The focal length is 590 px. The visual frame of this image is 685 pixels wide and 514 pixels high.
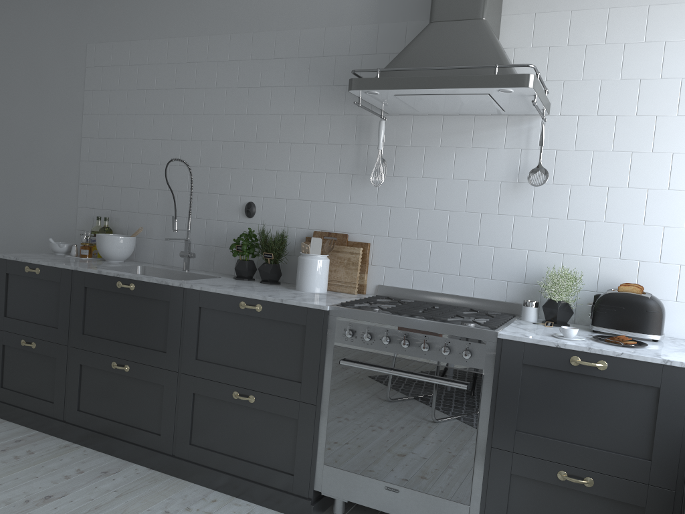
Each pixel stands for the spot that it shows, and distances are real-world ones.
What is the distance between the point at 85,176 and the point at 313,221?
6.22ft

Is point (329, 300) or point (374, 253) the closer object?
point (329, 300)

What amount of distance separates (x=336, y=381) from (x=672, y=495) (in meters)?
1.40

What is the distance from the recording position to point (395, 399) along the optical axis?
263 cm

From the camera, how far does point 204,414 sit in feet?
10.1

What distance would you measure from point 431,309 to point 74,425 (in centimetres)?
219

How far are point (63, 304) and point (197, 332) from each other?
99 centimetres

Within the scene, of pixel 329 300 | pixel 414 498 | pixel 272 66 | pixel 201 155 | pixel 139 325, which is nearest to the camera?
pixel 414 498

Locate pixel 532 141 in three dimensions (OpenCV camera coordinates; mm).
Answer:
(945, -573, 2945)

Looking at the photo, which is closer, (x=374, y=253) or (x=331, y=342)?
(x=331, y=342)

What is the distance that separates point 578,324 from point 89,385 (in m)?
2.70

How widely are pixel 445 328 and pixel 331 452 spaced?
2.68ft

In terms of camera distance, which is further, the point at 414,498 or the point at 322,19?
the point at 322,19

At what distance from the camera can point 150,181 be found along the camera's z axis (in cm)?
401

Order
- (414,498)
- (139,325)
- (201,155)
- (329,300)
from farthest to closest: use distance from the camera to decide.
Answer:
(201,155), (139,325), (329,300), (414,498)

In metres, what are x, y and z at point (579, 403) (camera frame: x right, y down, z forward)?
(0.92, 0.57, 2.31)

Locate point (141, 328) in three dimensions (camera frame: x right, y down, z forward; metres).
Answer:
(-1.11, 0.39, 3.27)

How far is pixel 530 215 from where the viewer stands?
116 inches

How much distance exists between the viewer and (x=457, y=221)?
3.11 meters

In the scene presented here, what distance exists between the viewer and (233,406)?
301 centimetres

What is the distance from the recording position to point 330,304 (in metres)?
2.83

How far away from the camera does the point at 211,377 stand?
120 inches

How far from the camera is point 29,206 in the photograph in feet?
14.9
